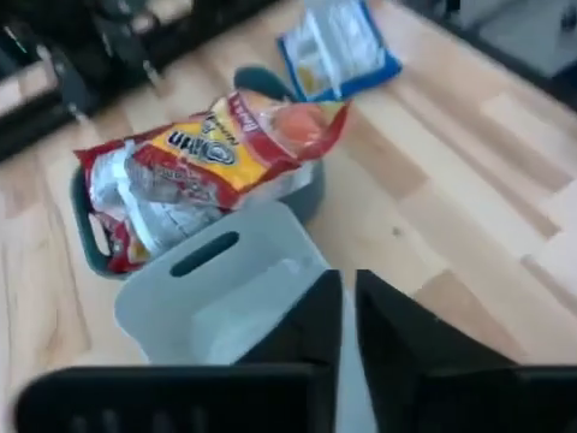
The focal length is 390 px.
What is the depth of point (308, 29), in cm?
40.1
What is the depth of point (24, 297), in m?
0.379
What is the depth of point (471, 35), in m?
0.423
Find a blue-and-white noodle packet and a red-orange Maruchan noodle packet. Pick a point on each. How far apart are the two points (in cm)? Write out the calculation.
Blue-and-white noodle packet: pixel (339, 59), depth ≈ 39.7 cm
Red-orange Maruchan noodle packet: pixel (241, 143), depth ≈ 27.7 cm
Gap in the image plane ≈ 13.5 cm
Depth gap = 39.7 - 27.7 = 12.0 cm
Total distance = √(gap in the image plane² + depth gap²) = √(13.5² + 12.0²) = 18.1 cm
